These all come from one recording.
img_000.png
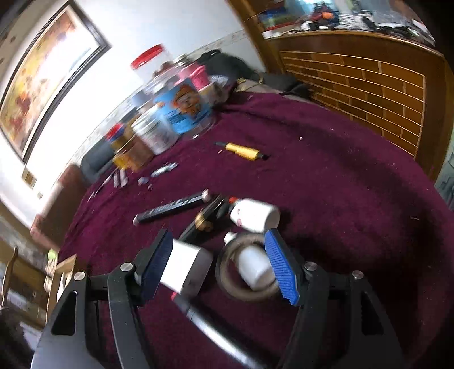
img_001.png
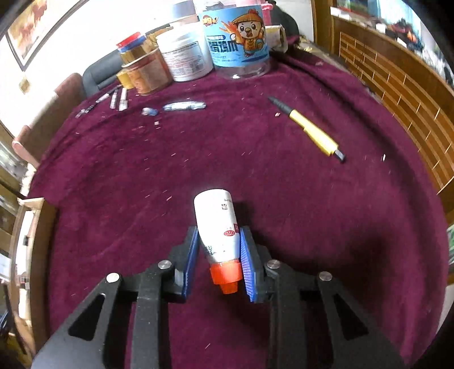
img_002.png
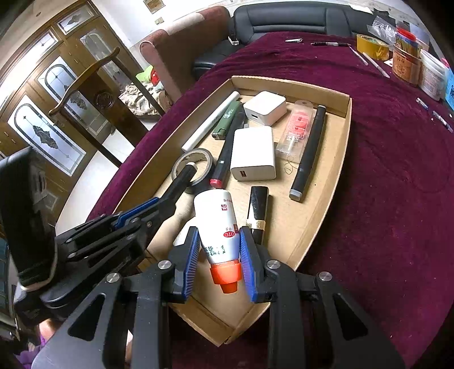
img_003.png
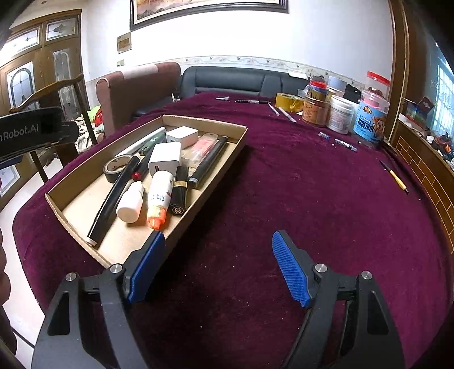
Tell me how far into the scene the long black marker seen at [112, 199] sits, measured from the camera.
about 18.4 cm
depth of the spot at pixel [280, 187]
about 23.5 cm
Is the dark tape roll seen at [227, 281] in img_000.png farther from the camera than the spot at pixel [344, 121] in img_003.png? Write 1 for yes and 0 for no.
0
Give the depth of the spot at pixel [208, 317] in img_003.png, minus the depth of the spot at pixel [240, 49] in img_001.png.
-8.1 cm
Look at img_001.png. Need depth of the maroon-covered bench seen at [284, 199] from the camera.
about 13.5 cm
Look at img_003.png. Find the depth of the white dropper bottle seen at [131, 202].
about 17.2 cm
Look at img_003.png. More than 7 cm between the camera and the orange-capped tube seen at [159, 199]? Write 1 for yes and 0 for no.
1
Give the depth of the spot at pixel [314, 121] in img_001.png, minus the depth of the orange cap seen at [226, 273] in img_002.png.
6.8 cm
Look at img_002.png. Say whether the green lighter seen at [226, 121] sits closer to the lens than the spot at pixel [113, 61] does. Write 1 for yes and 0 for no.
1
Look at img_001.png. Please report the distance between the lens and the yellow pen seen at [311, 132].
about 15.5 cm
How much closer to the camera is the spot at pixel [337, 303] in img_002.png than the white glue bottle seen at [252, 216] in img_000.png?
10.2 cm
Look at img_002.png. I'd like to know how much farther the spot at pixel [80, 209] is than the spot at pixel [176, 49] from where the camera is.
about 79.4 cm
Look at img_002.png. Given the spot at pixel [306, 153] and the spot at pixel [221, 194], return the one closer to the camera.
the spot at pixel [221, 194]
